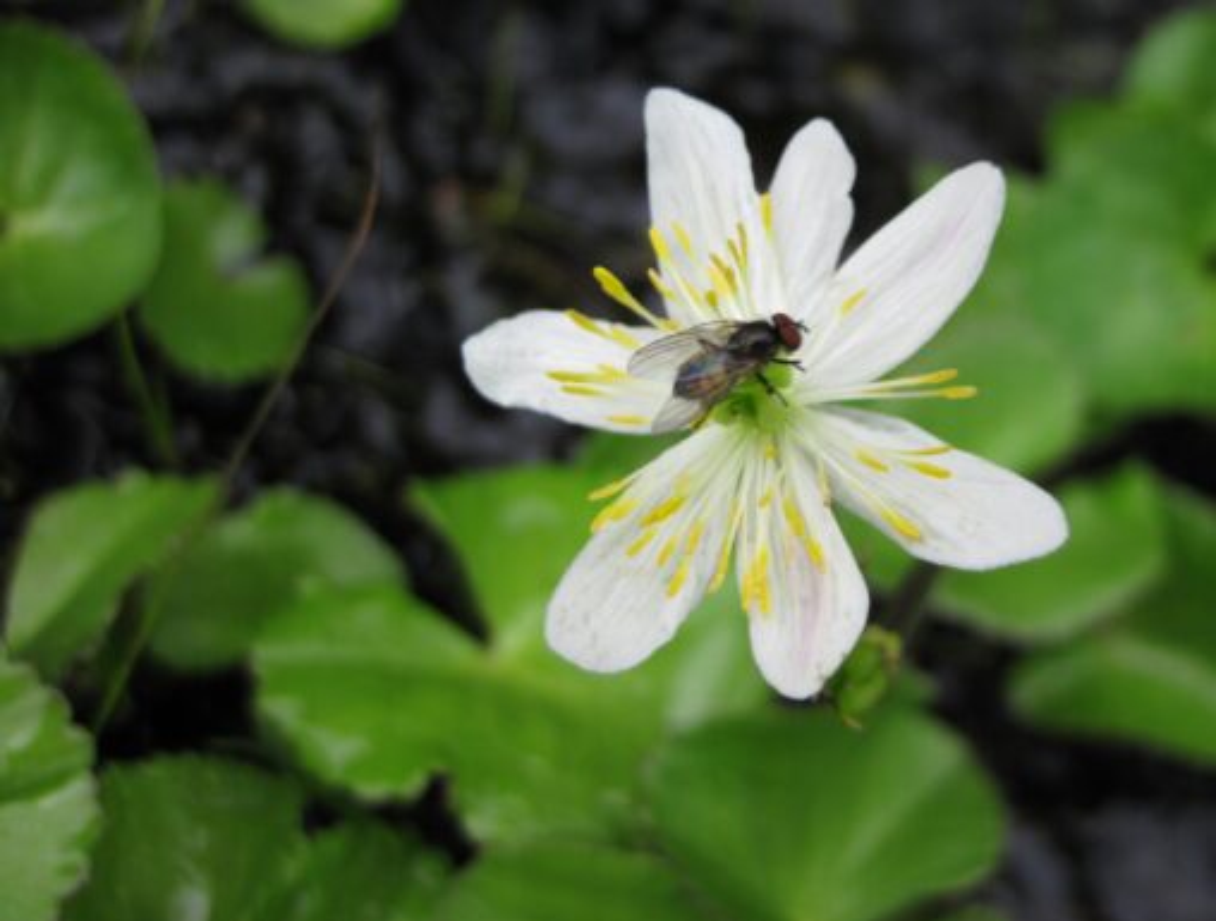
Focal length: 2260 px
Operator: How broad is the white petal seen at [803, 589] in cm?
Robot: Side to side, the width of the white petal seen at [803, 589] is about 0.5 cm.
Operator: How broad is the white flower seen at [762, 434] in cm?
Robot: Side to side, the width of the white flower seen at [762, 434] is about 2.7 cm.
Operator: How far does the camera sit from the fly seen at [714, 364] in cm?
Robot: The distance from the camera to the fly seen at [714, 364] is 9.4 cm.
Operator: What's the span of the white petal seen at [803, 589] along its longest direction in cm?
Robot: The object referred to as the white petal seen at [803, 589] is roughly 1.1 cm long.
Operator: What's the depth to the white petal seen at [803, 589] in cm?
Robot: The white petal seen at [803, 589] appears at a camera distance of 9.8 cm.
Operator: What's the camera depth reading for the white flower seen at [762, 434] in cm?
Robot: The camera is separated from the white flower seen at [762, 434] by 10.1 cm.
